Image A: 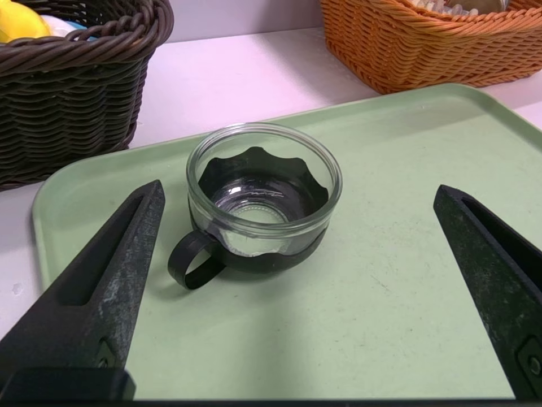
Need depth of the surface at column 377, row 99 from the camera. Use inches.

12.4 inches

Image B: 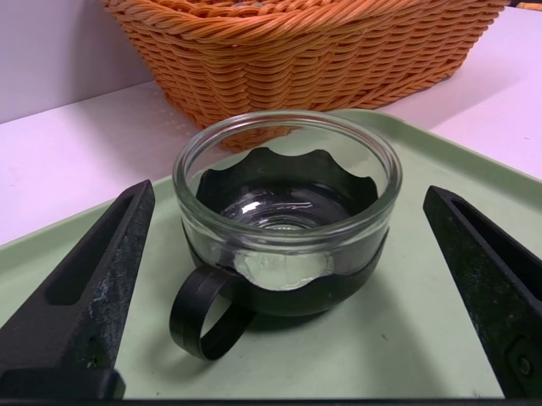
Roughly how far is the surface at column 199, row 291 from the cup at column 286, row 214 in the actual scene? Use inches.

2.3 inches

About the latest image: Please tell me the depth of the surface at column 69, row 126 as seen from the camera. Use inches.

9.8 inches

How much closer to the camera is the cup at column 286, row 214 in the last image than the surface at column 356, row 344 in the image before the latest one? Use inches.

1.2 inches

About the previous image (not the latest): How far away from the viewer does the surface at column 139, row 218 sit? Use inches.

3.8 inches

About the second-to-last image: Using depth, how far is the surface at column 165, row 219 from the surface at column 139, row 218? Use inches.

4.8 inches

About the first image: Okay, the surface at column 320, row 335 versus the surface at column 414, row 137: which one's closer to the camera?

the surface at column 320, row 335

